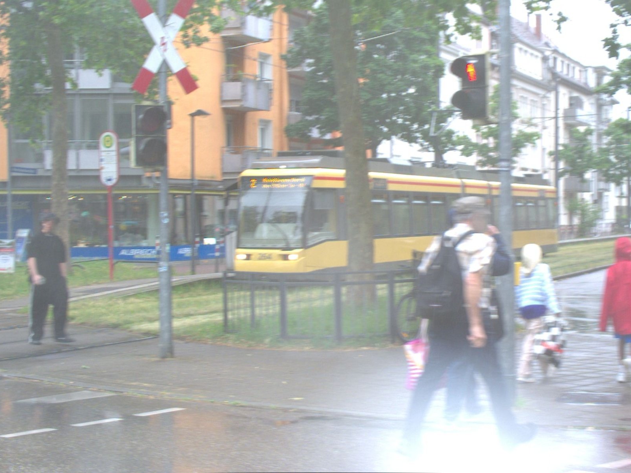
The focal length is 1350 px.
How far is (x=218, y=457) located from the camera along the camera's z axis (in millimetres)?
9367

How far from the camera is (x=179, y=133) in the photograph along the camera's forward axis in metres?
48.0

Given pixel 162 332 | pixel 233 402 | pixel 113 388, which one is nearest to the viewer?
pixel 233 402

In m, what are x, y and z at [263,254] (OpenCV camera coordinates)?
(-1.25, 0.44, 32.33)

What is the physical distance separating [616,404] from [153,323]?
37.3 ft

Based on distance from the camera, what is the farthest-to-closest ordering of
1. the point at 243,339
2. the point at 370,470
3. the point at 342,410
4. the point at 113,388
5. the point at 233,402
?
1. the point at 243,339
2. the point at 113,388
3. the point at 233,402
4. the point at 342,410
5. the point at 370,470

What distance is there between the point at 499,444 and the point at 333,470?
4.20ft

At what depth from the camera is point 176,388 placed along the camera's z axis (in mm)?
13378

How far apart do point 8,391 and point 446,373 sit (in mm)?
5961

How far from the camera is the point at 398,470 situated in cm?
861

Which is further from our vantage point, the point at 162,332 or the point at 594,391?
the point at 162,332

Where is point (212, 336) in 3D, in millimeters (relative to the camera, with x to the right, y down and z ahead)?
(-1467, 1411, 19227)

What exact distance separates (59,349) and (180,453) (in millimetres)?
9660

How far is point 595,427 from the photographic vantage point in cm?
1059

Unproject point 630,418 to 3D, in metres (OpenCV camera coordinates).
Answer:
(2.58, 1.48, 11.08)

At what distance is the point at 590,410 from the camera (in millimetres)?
11537

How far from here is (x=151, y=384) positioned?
14114 millimetres

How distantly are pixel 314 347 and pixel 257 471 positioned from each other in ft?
28.9

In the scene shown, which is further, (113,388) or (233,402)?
(113,388)

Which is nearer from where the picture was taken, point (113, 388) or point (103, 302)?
point (113, 388)

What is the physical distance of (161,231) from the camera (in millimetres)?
48009

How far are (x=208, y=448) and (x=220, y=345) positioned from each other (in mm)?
8812

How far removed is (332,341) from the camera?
17492mm
